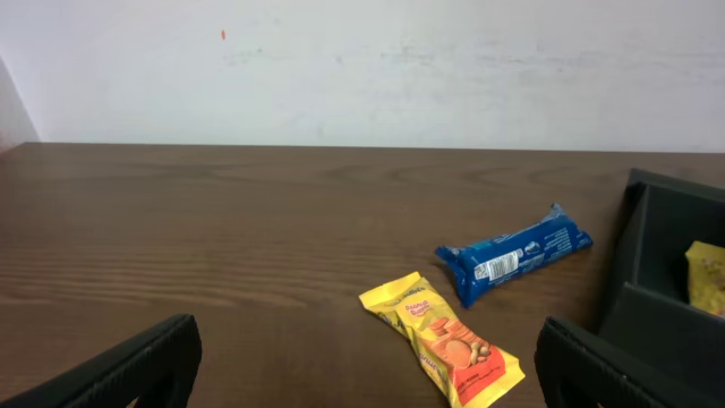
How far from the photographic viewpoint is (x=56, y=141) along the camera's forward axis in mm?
602

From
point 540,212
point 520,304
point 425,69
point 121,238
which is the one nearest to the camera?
point 520,304

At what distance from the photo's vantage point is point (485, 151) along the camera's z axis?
593 mm

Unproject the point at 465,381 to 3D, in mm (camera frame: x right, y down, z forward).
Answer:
(62, 110, 228)

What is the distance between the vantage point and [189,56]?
1.754 ft

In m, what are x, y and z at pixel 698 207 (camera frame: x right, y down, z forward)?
(0.312, 0.003, 0.340)

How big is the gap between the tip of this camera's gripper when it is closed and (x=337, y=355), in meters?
0.191

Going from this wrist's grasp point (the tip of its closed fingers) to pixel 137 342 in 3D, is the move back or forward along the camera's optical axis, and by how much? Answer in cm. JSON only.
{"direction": "back", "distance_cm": 2.0}

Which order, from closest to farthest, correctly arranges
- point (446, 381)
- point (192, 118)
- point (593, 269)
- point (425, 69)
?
1. point (446, 381)
2. point (593, 269)
3. point (425, 69)
4. point (192, 118)

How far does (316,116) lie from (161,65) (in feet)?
0.784

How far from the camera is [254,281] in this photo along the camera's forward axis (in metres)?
0.332

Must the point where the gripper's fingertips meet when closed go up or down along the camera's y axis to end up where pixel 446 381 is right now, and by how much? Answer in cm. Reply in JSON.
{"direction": "down", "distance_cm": 7.9}

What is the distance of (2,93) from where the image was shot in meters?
0.552

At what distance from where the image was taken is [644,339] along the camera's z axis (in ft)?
0.783

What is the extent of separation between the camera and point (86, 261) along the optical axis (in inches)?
13.73

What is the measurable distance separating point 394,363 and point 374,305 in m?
0.053

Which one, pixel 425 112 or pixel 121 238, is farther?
pixel 425 112

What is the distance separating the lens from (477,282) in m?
0.306

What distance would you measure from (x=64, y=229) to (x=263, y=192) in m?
0.214

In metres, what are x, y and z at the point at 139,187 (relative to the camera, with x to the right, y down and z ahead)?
(-0.291, -0.022, 0.473)

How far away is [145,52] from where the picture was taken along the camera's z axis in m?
0.532

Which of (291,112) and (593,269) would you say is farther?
(291,112)

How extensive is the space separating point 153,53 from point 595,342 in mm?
632

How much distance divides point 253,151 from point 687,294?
55.2cm

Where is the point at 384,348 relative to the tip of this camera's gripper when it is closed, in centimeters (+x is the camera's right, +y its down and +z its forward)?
(1.6, 7.4, 17.9)

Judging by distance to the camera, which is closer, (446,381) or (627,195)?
(446,381)

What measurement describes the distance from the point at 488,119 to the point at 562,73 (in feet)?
0.401
